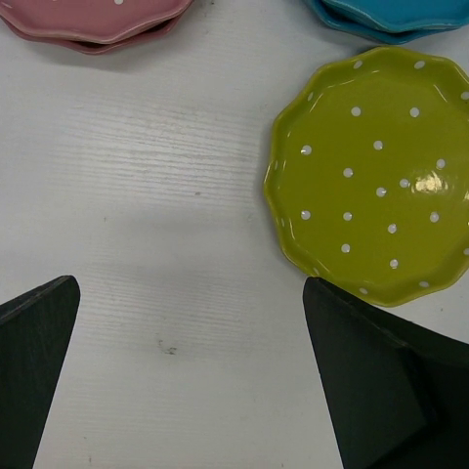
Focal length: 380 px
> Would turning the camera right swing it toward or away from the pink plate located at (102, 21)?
away from
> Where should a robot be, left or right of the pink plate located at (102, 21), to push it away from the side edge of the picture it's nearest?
left
